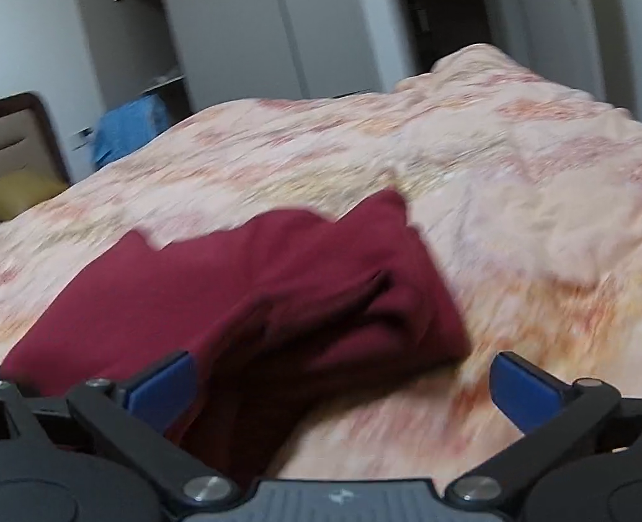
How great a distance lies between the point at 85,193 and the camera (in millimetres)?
1214

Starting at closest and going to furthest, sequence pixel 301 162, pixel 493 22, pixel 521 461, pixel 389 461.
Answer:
1. pixel 521 461
2. pixel 389 461
3. pixel 301 162
4. pixel 493 22

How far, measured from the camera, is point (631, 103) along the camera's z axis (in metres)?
1.95

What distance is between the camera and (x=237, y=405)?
0.20 metres

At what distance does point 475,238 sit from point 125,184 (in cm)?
105.2

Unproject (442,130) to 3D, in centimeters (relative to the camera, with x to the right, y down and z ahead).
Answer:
(17.1, -18.5, 61.7)

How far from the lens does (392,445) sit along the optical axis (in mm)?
178

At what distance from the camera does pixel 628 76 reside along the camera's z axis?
1.89 m

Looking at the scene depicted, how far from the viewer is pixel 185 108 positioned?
3112 mm

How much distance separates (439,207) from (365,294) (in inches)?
8.98

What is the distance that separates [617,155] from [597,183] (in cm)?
6.8

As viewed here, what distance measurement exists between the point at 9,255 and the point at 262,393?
2.665ft

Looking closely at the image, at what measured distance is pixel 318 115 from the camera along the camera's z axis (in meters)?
1.26

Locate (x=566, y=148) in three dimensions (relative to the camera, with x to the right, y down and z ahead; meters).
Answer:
(0.247, -0.112, 0.407)

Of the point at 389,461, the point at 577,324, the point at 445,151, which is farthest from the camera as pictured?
the point at 445,151

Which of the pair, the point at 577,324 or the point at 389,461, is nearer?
the point at 389,461

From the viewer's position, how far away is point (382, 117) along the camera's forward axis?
0.88m

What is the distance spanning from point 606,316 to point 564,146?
273 mm

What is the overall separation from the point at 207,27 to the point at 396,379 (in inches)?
121.68

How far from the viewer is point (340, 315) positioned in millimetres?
197

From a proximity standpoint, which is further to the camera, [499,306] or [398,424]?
[499,306]

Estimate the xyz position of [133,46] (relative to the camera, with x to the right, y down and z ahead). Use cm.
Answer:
(-144.0, -159.3, 299.4)

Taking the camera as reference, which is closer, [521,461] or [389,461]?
[521,461]
